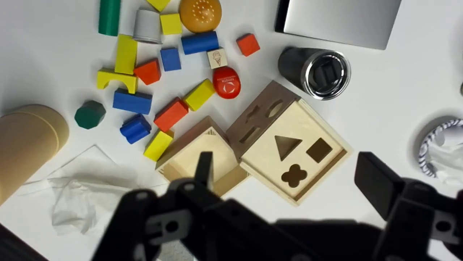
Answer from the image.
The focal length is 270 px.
<question>Not the length, the width: how wide is the wooden box @ x=290, y=149?
(1) 19 cm (2) 41 cm</question>
<answer>(1) 19 cm</answer>
<question>i need the depth for the wooden box @ x=290, y=149
(1) 71 cm (2) 28 cm (3) 44 cm (4) 113 cm</question>
<answer>(3) 44 cm</answer>
<question>Estimate how far from the lens the orange dome is.
(1) 21 cm (2) 62 cm (3) 30 cm (4) 43 cm</question>
<answer>(4) 43 cm</answer>
